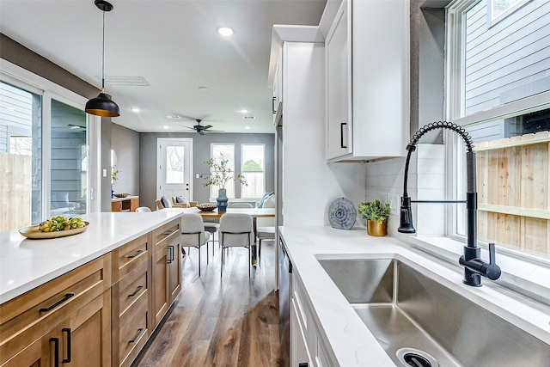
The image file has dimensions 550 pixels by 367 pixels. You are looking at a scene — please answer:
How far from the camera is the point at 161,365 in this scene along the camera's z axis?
1858 millimetres

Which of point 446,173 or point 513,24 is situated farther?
point 446,173

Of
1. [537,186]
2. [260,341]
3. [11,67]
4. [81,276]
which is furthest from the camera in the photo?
[11,67]

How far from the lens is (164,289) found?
231 centimetres

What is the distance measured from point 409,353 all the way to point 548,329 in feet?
1.26

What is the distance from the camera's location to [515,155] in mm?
1014

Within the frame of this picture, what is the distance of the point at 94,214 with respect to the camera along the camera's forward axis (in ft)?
8.47

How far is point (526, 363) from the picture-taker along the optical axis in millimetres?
654

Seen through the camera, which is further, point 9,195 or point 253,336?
point 9,195

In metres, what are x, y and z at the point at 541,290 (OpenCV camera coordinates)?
(0.72, 0.29, 0.75)

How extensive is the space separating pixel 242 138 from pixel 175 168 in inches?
83.9

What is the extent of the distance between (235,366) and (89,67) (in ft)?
12.1

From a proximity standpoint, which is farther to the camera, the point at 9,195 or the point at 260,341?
the point at 9,195

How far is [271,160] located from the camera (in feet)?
26.7

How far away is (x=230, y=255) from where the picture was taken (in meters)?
4.46

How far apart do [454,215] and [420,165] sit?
286mm

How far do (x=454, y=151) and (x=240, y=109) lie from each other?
454cm

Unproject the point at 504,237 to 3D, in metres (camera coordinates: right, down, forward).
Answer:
(0.89, 0.21, 1.07)

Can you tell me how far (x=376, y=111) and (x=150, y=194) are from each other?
784cm

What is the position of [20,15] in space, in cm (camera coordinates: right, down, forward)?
(-214, -142, 234)

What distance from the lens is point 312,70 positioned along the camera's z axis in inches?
77.0

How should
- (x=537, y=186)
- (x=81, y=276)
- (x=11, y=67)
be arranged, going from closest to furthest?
(x=537, y=186)
(x=81, y=276)
(x=11, y=67)

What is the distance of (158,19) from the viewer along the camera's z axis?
2.36 m
